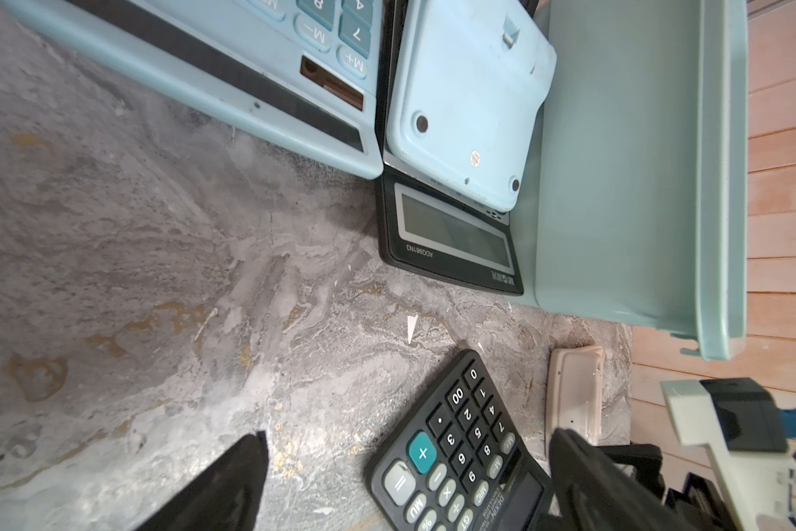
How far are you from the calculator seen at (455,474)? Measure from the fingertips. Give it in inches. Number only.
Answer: 6.1
